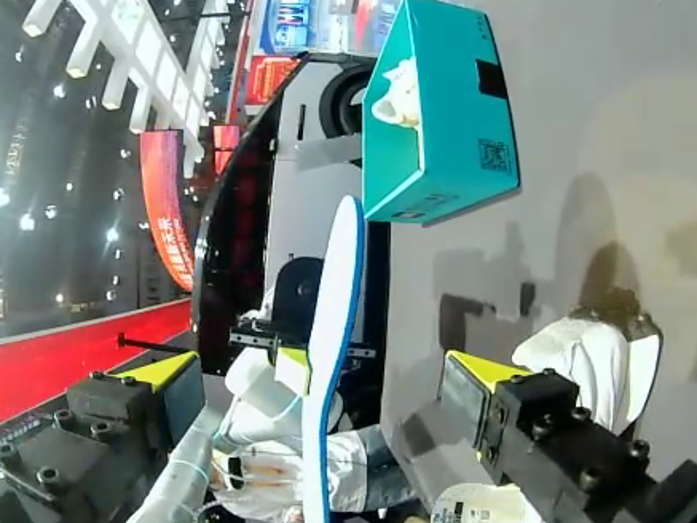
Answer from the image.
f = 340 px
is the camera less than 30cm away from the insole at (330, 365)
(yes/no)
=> Yes.
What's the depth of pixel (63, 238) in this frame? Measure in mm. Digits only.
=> 4264
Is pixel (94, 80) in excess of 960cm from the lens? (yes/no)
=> No.
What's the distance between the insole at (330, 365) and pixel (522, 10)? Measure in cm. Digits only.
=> 48.0
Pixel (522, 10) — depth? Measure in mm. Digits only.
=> 315
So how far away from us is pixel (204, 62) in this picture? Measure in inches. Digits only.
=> 245.8
